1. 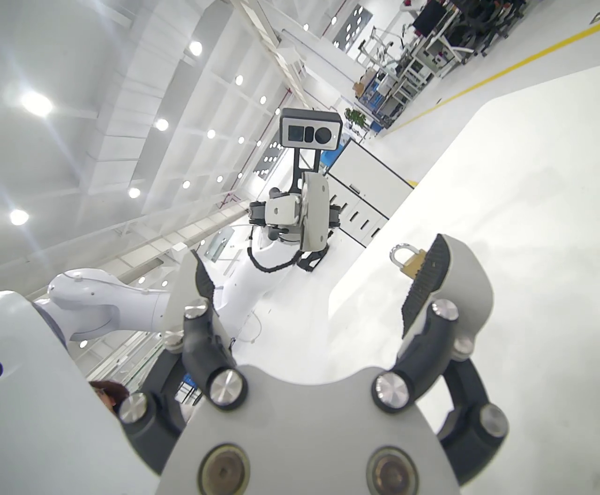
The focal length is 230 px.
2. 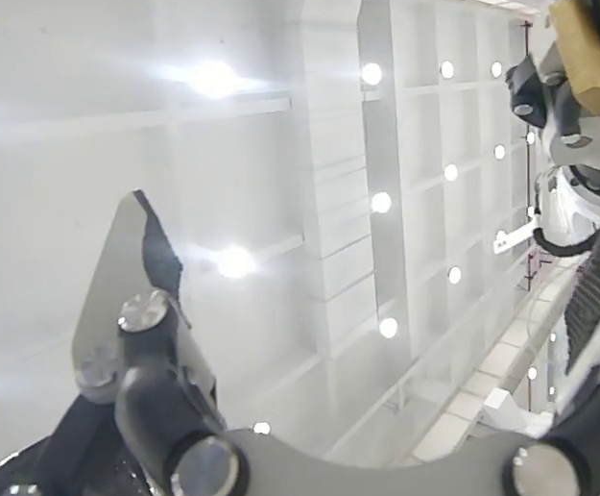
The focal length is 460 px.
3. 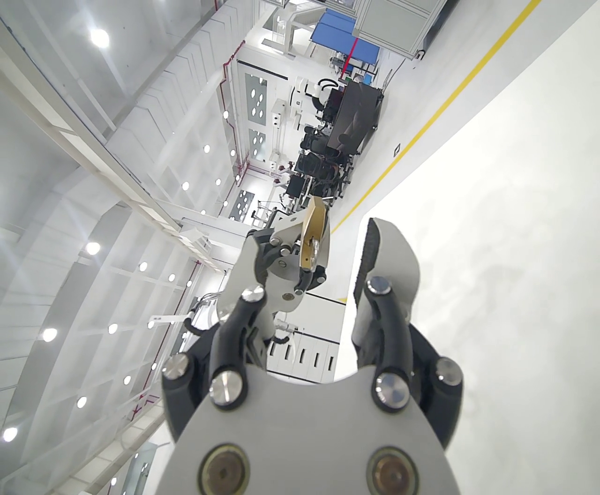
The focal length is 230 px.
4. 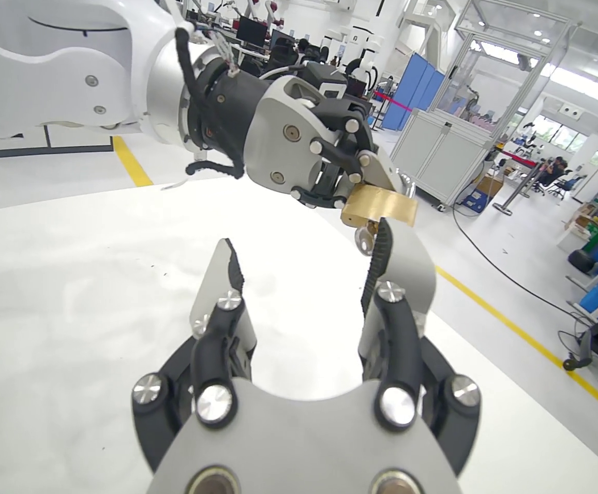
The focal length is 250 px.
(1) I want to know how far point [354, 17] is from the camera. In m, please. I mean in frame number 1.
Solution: About 4.97 meters
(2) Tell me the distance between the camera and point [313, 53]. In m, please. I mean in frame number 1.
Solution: About 4.58 meters
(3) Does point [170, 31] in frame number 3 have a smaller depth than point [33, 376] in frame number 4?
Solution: No
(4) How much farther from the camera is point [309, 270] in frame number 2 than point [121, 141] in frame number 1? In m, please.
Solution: 1.39 meters
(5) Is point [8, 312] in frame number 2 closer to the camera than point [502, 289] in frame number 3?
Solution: No
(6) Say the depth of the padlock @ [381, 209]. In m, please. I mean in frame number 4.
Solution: About 0.17 meters
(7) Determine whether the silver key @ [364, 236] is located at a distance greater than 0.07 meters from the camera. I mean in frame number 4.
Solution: Yes
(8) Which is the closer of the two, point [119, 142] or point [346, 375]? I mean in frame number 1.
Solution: Point [346, 375]
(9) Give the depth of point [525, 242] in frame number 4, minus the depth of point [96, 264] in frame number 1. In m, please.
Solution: -1.33 meters
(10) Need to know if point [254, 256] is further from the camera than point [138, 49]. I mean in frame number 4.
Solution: Yes
